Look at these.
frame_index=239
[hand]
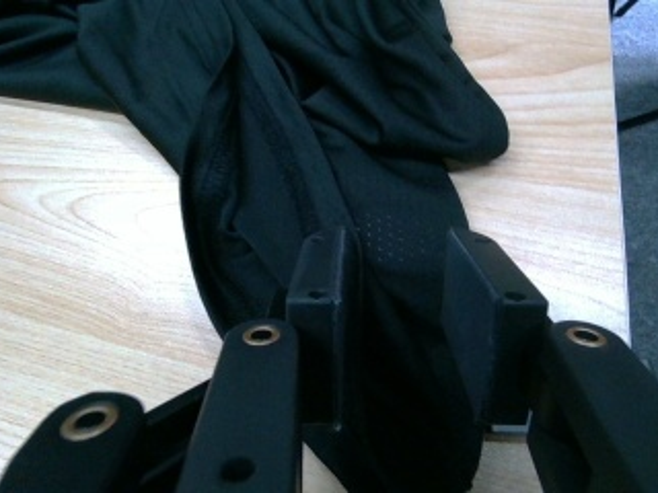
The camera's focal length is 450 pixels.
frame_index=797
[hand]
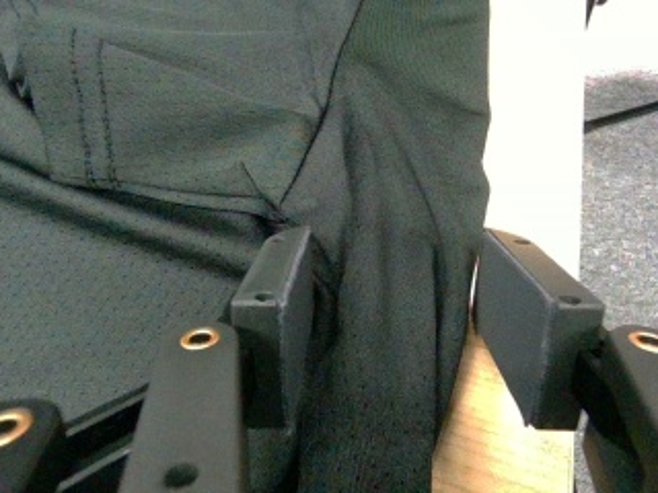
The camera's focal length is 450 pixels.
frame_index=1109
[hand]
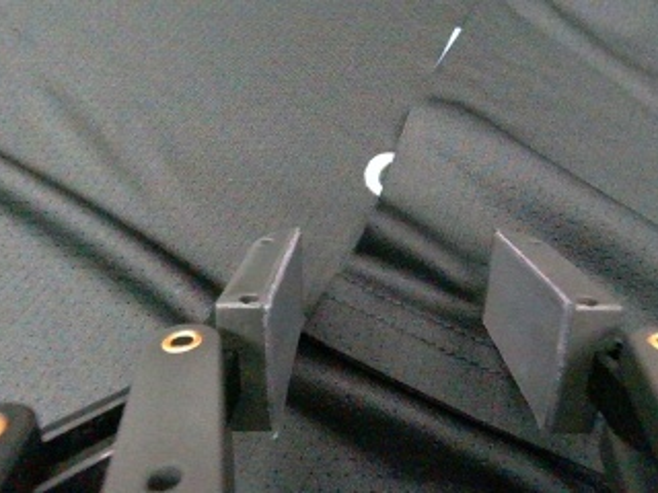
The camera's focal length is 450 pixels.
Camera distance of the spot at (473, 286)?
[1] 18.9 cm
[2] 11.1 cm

2

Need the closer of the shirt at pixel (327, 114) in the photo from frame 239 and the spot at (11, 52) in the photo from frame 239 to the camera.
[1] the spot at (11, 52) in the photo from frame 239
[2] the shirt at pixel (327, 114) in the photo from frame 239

2

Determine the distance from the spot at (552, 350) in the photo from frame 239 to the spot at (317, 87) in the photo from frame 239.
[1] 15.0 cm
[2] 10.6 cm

1

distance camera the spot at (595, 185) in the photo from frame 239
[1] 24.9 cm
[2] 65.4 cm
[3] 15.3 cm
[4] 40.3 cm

3

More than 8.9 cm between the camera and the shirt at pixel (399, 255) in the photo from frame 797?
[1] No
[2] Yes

2

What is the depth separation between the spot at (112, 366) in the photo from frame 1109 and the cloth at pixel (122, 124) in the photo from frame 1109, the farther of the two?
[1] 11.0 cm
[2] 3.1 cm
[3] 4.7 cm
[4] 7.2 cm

3

